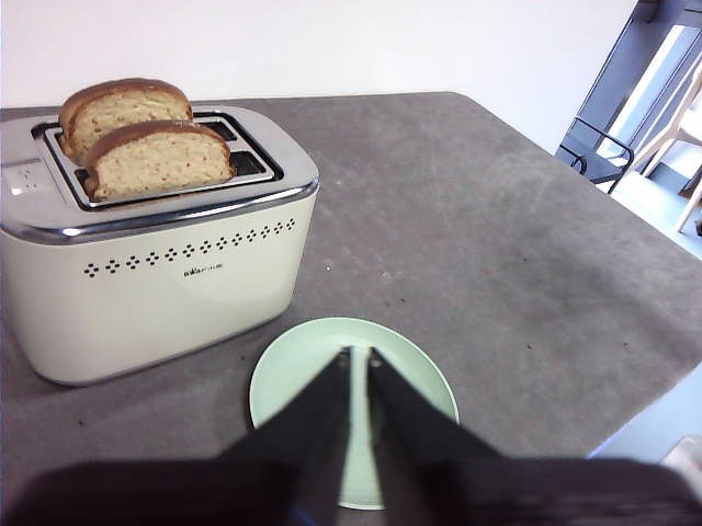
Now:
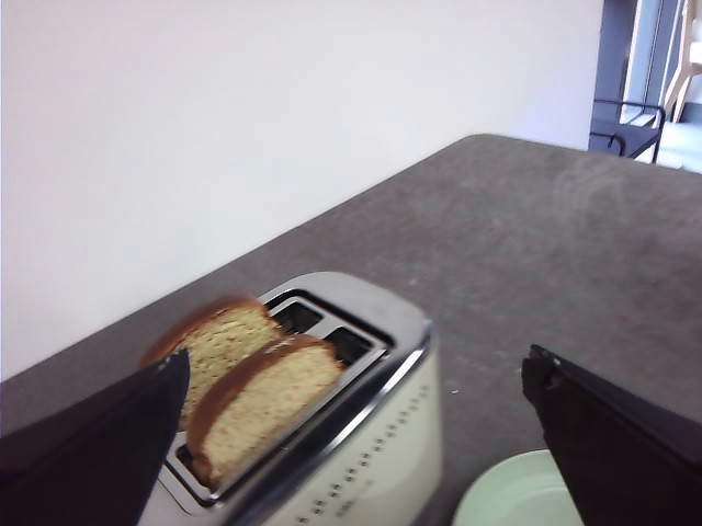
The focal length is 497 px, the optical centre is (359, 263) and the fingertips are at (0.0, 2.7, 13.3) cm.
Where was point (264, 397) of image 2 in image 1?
[159, 156]
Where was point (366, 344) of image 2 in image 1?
[260, 170]
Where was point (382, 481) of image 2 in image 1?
[229, 272]
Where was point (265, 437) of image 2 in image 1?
[149, 189]
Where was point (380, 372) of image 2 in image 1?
[259, 189]
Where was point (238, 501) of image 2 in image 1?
[109, 215]
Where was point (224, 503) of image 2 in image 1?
[97, 212]
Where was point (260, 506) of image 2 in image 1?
[123, 225]
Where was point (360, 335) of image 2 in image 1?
[258, 162]
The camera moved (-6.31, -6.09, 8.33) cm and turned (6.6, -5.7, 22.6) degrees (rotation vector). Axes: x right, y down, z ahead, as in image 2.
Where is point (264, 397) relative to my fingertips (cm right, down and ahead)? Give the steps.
Same point in image 1: (159, 156)
Lens distortion: small
Without the rotation = (159, 156) rotated by (-6.6, 5.7, -22.6) degrees = (201, 287)
Disparity in y = 287 − 397 = -110 px
Pixels from centre = 287 − 263 = 24 px
Depth = (focal length × move down − pixels from centre × move ahead) ÷ disparity = (497 × (-6.09) − 24 × 8.33) ÷ (-110) = (-3026.73 − 199.92) ÷ (-110) = -3226.65 ÷ (-110) = 29.3 cm
Right of the camera = (x − centre x) × depth ÷ focal length = (264 − 359) × 29.3 ÷ 497 = -5.6 cm
Down from the camera = (y − centre y) × depth ÷ focal length = (397 − 263) × 29.3 ÷ 497 = 7.9 cm
Offset = (right, down, depth) − fingertips = (-5.6, 7.9, 29.3) − (0.0, 2.7, 13.3) = (-5.6, 5.2, 16.0) cm
Between the fingers? no
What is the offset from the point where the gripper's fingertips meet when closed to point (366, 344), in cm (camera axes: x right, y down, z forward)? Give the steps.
Same point in image 1: (260, 170)
Lens distortion: small
Without the rotation = (260, 170) rotated by (-6.6, 5.7, -22.6) degrees = (294, 262)
Disparity in y = 262 − 344 = -82 px
Pixels from centre = 262 − 263 = -1 px
Depth = (focal length × move down − pixels from centre × move ahead) ÷ disparity = (497 × (-6.09) − (-1) × 8.33) ÷ (-82) = (-3026.73 − (-8.33)) ÷ (-82) = -3018.4 ÷ (-82) = 36.8 cm
Right of the camera = (x − centre x) × depth ÷ focal length = (366 − 359) × 36.8 ÷ 497 = 0.5 cm
Down from the camera = (y − centre y) × depth ÷ focal length = (344 − 263) × 36.8 ÷ 497 = 6.0 cm
Offset = (right, down, depth) − fingertips = (0.5, 6.0, 36.8) − (0.0, 2.7, 13.3) = (0.5, 3.3, 23.5) cm
Between the fingers? no
